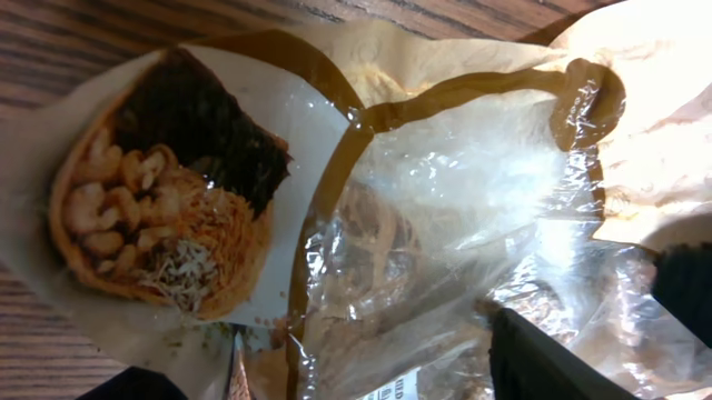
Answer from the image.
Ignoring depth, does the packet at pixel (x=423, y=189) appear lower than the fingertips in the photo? no
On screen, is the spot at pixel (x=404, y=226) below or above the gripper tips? above
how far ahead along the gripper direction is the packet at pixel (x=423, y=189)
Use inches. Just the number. 0.4
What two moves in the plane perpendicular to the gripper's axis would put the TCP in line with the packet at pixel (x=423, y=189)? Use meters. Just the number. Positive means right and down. [+0.017, -0.036]
